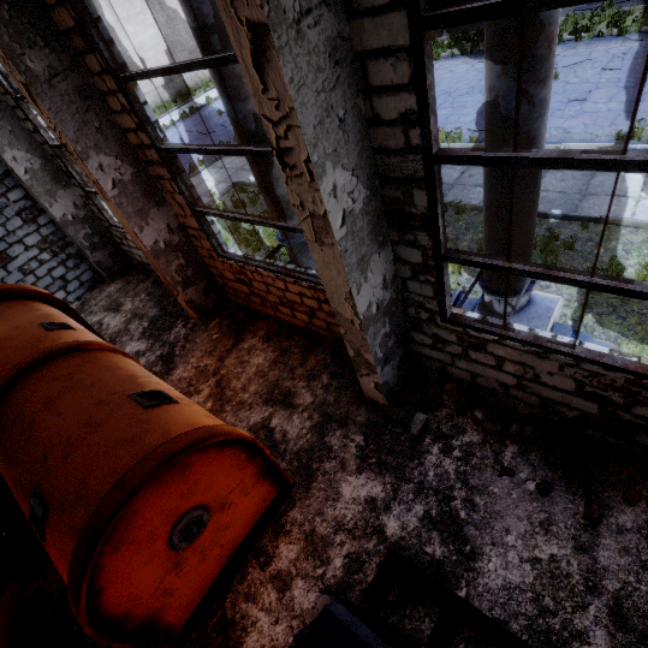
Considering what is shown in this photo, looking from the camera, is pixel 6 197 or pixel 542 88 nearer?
pixel 542 88

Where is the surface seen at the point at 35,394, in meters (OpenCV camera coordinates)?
(-3.45, 0.85, 4.69)

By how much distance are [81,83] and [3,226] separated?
17.6ft

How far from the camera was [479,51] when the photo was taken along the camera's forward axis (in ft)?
55.4

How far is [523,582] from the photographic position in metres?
3.85

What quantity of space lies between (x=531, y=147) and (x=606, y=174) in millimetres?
6817

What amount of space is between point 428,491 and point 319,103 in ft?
14.1

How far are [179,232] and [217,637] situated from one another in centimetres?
616

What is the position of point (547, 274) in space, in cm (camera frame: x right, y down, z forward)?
(200, -44, 339)

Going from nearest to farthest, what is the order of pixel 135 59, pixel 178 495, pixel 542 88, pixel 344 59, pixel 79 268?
1. pixel 344 59
2. pixel 542 88
3. pixel 178 495
4. pixel 79 268
5. pixel 135 59

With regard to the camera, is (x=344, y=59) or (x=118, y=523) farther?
(x=118, y=523)

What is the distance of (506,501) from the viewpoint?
432cm

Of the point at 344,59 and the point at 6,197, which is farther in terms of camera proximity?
the point at 6,197

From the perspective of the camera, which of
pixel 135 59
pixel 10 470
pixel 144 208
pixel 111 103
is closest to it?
pixel 10 470

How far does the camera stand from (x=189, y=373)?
7433mm

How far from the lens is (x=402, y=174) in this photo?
354 cm

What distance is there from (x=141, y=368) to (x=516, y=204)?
5.29 meters

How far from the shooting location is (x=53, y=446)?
4.05m

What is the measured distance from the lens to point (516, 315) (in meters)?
5.27

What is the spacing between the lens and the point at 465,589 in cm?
398

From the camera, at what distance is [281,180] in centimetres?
655

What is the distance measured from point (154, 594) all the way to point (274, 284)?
4.47 metres

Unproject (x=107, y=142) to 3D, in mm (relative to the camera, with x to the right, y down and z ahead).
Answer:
(-3320, -2787, 5943)
